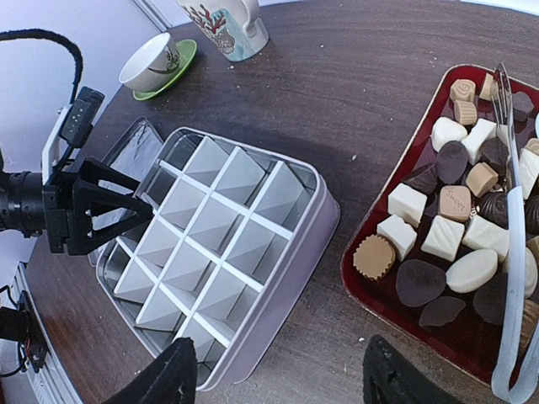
Which side of the coral-print mug at 231,23 is its near side to the gripper, right or left, as the camera sees it?
Right
If this photo were cut into a left photo and a right photo, which one, left or right, would the red tray at 466,341 mostly be missing from?
Left
